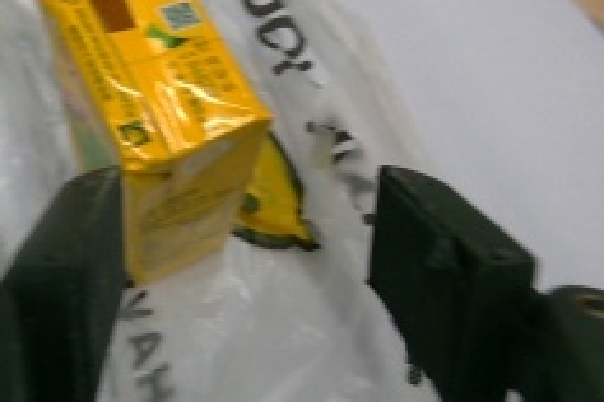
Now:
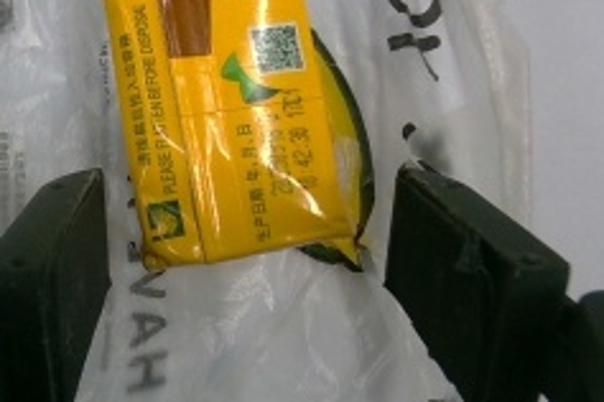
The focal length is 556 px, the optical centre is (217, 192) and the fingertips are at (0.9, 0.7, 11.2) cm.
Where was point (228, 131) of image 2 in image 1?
[161, 67]
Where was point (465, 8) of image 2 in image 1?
[315, 15]
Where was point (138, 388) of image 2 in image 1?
out of view
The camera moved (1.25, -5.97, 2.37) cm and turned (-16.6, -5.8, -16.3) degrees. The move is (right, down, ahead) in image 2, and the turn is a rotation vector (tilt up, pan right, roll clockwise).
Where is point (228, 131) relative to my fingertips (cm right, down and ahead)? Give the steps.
Same point in image 1: (161, 67)
Lens distortion: small
Corrected for the turn = (161, 67) rotated by (16.6, 5.8, 16.3) degrees = (280, -121)
Shift in y = -121 - 131 = -252 px
Pixels from centre = -121 - 192 = -313 px
Depth = (focal length · move down - pixels from centre · move ahead) / shift = (556 · (-5.97) - (-313) · 2.37) / (-252) = (-3319.32 - (-741.81)) / (-252) = -2577.51 / (-252) = 10.2 cm
Right of the camera = (x - centre x) · depth / focal length = (228 - 217) · 10.2 / 556 = 0.2 cm
Down from the camera = (y - centre y) · depth / focal length = (131 - 192) · 10.2 / 556 = -1.1 cm
Offset = (right, down, depth) - fingertips = (0.2, -1.1, 10.2) - (0.9, 0.7, 11.2) = (-0.7, -1.8, -1.0) cm
If I closed now, would that point be between the fingertips? no
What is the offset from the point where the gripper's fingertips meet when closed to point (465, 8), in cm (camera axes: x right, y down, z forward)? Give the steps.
Same point in image 1: (315, 15)
Lens distortion: small
Corrected for the turn = (315, 15) rotated by (16.6, 5.8, 16.3) degrees = (473, -141)
Shift in y = -141 - 8 = -149 px
Pixels from centre = -141 - 192 = -333 px
Depth = (focal length · move down - pixels from centre · move ahead) / shift = (556 · (-5.97) - (-333) · 2.37) / (-149) = (-3319.32 - (-789.21)) / (-149) = -2530.11 / (-149) = 17.0 cm
Right of the camera = (x - centre x) · depth / focal length = (465 - 217) · 17.0 / 556 = 7.6 cm
Down from the camera = (y - centre y) · depth / focal length = (8 - 192) · 17.0 / 556 = -5.6 cm
Offset = (right, down, depth) - fingertips = (7.6, -5.6, 17.0) - (0.9, 0.7, 11.2) = (6.7, -6.3, 5.8) cm
If I closed now, would that point be between the fingertips? no
